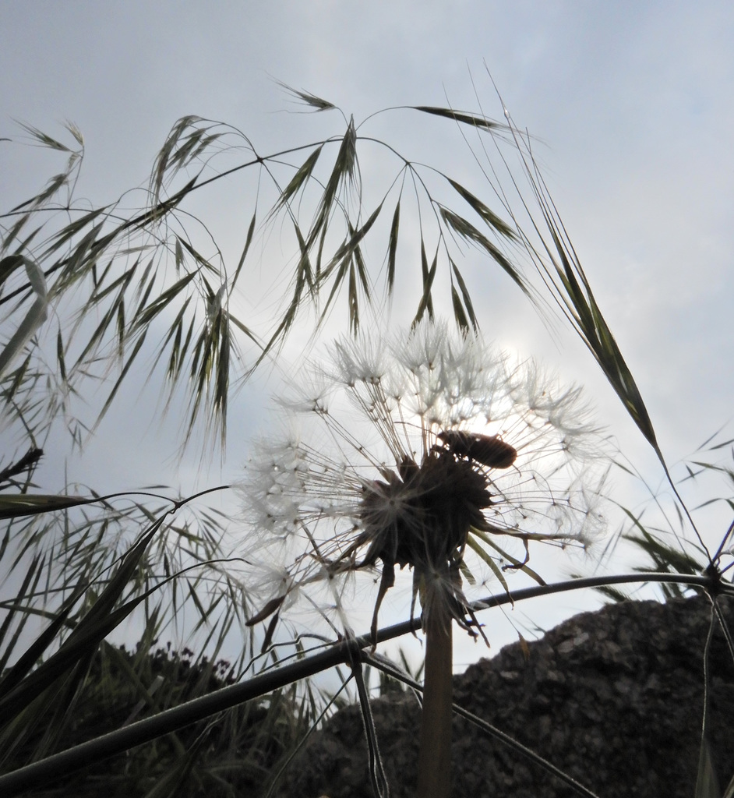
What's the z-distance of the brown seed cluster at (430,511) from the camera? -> 0.123 m.
